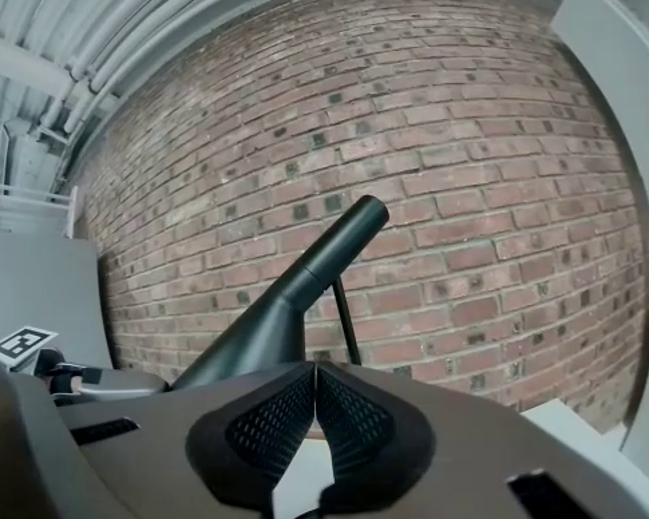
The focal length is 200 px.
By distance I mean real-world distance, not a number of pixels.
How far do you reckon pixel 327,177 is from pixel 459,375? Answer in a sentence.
Measured in 3D, the distance from pixel 327,177 to pixel 459,375 is 21.8 inches.
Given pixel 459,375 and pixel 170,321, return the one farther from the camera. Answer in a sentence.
Out of pixel 459,375 and pixel 170,321, the one further from the camera is pixel 170,321.
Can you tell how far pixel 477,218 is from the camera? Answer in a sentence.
Measured from the camera, pixel 477,218 is 15.0 inches away.
